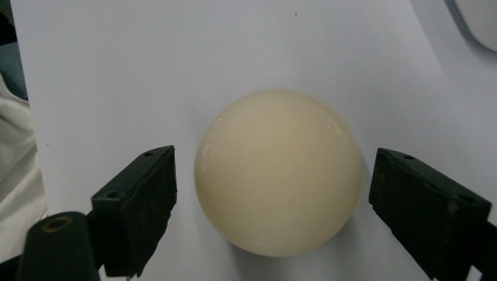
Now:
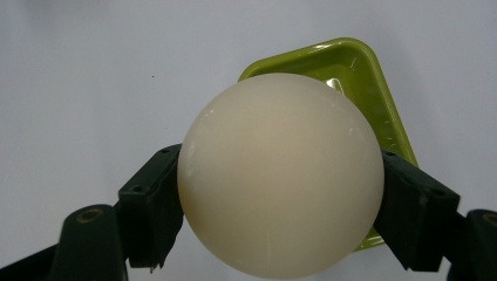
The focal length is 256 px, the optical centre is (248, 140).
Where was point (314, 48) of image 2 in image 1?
out of view
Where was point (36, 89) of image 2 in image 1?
out of view
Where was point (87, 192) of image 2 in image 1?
[181, 26]
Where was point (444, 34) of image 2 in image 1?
out of view
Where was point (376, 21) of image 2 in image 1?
out of view
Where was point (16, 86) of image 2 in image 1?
out of view
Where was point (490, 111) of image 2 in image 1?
out of view
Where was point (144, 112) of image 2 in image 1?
out of view
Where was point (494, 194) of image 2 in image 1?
out of view
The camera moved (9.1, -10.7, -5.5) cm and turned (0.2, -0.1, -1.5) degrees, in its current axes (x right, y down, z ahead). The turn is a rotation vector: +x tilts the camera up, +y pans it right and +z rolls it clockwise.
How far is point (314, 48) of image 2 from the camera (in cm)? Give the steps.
In image 1: out of view, so can't triangulate
Depth ≈ 16.3 cm
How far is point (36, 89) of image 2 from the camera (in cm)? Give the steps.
In image 1: out of view, so can't triangulate
Depth ≈ 21.9 cm
